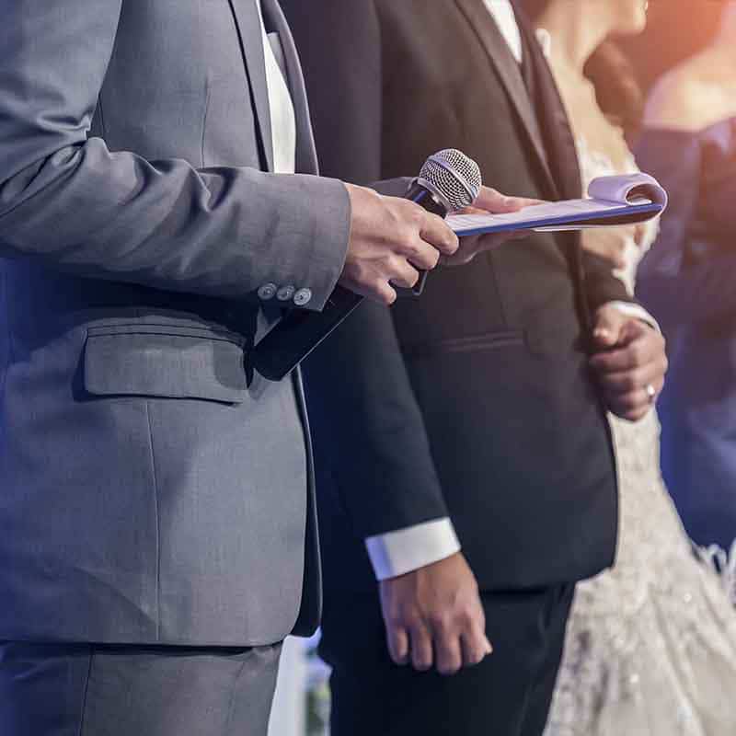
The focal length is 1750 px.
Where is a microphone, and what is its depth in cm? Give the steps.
Pixel: (310, 328)
Edge pixels: (262, 374), (472, 159)
Size in pixels = sqrt((472 - 262)^2 + (374 - 159)^2) = 301 px
Physical size: about 25.6 cm
Distance = focal length * physical size / size in pixels = 1750 * 25.6 / 301 = 148.8 cm
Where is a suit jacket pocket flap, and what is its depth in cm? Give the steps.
Pixel: (164, 365)
Edge pixels: (85, 358), (245, 373)
Size in pixels = sqrt((245 - 85)^2 + (373 - 358)^2) = 161 px
Physical size: about 13.1 cm
Distance = focal length * physical size / size in pixels = 1750 * 13.1 / 161 = 142.4 cm
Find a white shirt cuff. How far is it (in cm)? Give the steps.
Pixel: (411, 547)
Edge pixels: (371, 560), (456, 534)
Size in pixels = sqrt((456 - 371)^2 + (560 - 534)^2) = 89 px
Physical size: about 9.8 cm
Distance = focal length * physical size / size in pixels = 1750 * 9.8 / 89 = 192.7 cm
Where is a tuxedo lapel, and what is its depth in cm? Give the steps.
Pixel: (552, 119)
Edge pixels: (524, 19), (574, 198)
Size in pixels = sqrt((574 - 524)^2 + (198 - 19)^2) = 186 px
Physical size: about 22.7 cm
Distance = focal length * physical size / size in pixels = 1750 * 22.7 / 186 = 213.6 cm
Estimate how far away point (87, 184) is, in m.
1.36
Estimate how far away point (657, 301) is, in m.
2.92
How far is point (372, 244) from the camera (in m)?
1.47
